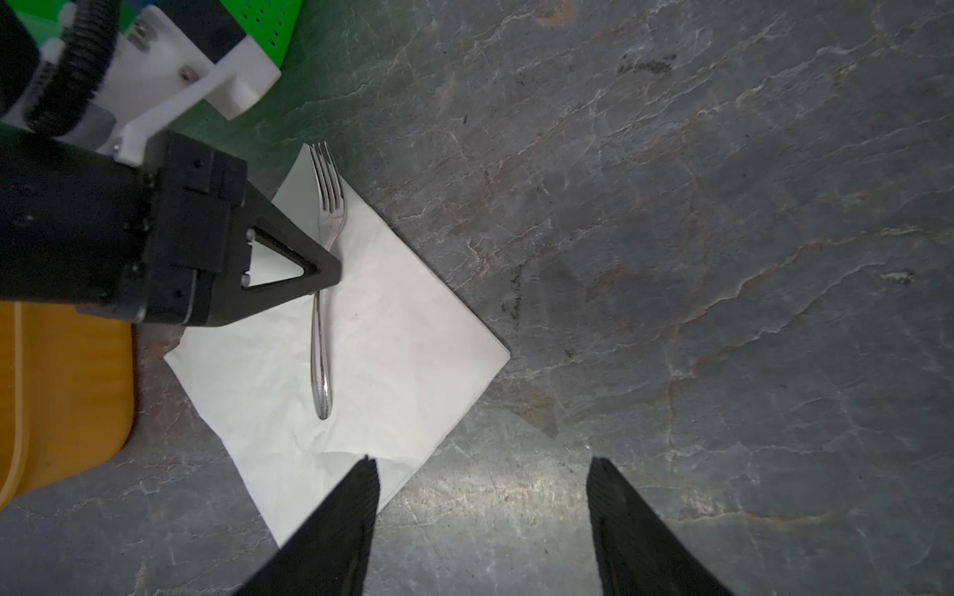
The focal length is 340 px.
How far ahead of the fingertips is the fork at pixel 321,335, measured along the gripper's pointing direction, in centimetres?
about 12.5cm
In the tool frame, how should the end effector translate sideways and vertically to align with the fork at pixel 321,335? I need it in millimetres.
left 104mm; down 40mm
